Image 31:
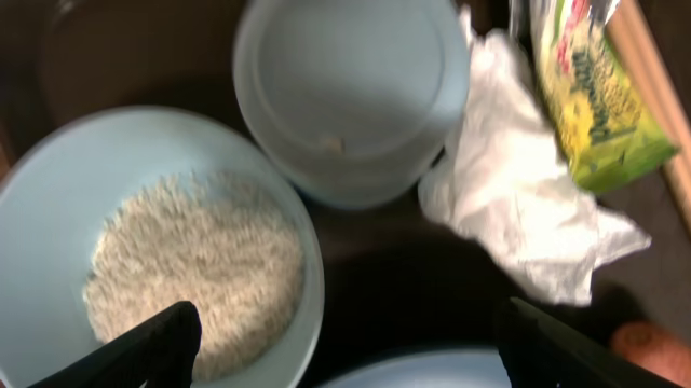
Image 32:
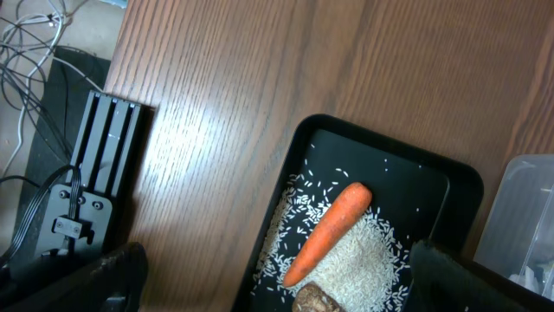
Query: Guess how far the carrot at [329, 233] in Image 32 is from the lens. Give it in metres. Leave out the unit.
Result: 0.285
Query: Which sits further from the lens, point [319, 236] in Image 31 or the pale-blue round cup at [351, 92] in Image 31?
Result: point [319, 236] in Image 31
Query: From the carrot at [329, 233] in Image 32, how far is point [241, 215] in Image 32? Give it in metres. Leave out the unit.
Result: 0.098
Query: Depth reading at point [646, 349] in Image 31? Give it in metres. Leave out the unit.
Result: 0.137
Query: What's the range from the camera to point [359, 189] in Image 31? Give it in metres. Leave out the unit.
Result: 0.092
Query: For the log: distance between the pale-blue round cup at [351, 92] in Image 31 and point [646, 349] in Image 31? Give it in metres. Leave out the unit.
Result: 0.155
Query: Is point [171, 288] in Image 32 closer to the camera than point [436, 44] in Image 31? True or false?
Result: false
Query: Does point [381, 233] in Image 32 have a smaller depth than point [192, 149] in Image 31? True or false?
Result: false
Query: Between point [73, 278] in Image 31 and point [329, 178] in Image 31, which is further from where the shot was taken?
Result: point [73, 278] in Image 31
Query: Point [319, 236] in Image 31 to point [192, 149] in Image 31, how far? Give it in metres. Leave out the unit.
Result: 0.066
